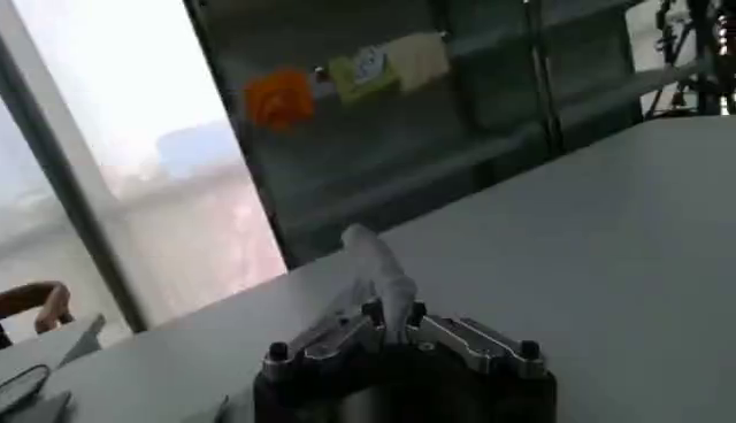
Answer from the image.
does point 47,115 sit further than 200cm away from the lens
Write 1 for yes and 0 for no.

0

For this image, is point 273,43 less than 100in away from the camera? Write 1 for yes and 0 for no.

1

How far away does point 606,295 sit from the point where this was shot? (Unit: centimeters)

32.9cm

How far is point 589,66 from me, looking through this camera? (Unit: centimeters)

184.3cm

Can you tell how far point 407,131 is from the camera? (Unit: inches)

62.7in

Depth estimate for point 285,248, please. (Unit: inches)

41.3in

